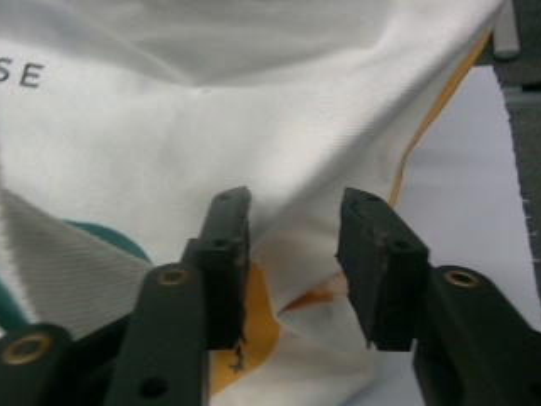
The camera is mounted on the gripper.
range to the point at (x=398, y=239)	0.078 metres
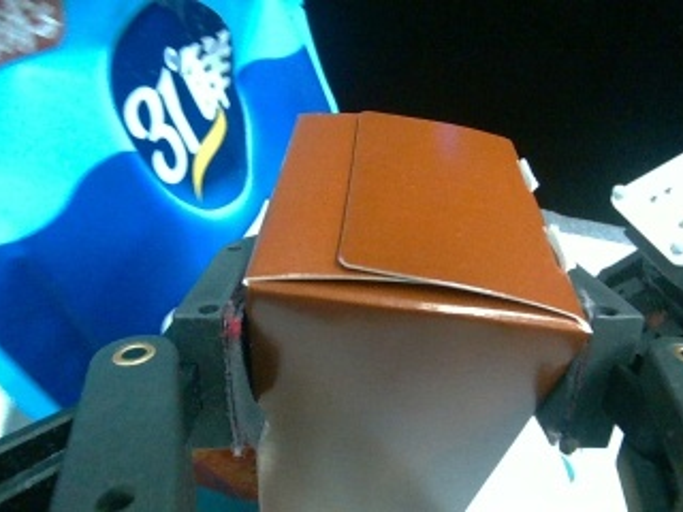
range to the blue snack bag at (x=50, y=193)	0.100 metres
